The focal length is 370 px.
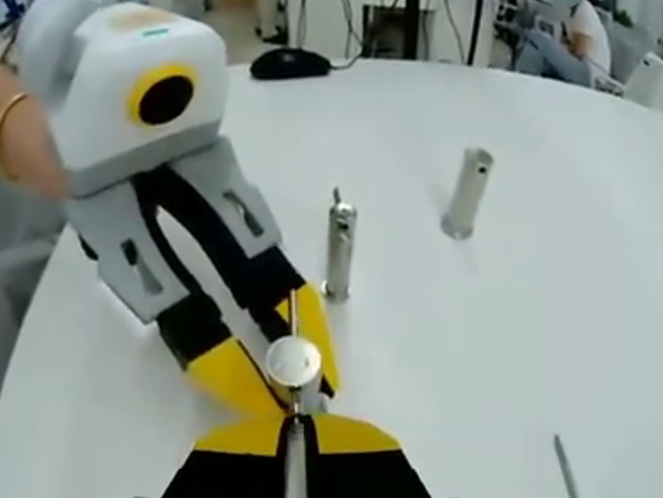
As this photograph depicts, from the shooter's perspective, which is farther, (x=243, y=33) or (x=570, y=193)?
(x=243, y=33)

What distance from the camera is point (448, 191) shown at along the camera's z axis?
29.6 cm

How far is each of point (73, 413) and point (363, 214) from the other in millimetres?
235

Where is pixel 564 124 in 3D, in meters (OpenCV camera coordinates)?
(0.339, -0.175, 0.428)

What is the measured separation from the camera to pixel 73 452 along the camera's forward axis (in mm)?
136

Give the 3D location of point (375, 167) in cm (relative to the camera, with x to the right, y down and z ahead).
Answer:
(3.9, -7.1, 31.4)

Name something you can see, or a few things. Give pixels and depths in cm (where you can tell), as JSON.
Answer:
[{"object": "upright metal pin", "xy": [294, 360], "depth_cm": 12.1}, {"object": "thin cotter pin", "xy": [297, 410]}, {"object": "loose cotter pin", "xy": [566, 478]}]

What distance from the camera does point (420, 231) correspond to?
261 mm

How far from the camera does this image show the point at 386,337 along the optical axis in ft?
0.660

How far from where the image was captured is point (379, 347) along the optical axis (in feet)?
0.644

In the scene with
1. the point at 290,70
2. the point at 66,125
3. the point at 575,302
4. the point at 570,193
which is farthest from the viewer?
the point at 290,70

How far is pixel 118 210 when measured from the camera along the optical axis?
0.424 ft

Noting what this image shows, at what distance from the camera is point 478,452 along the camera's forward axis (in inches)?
6.10

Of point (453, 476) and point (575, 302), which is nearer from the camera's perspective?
point (453, 476)

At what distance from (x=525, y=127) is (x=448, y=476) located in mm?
405

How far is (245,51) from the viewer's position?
2873 mm

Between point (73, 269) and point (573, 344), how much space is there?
351 mm

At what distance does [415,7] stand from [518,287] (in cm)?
75.6
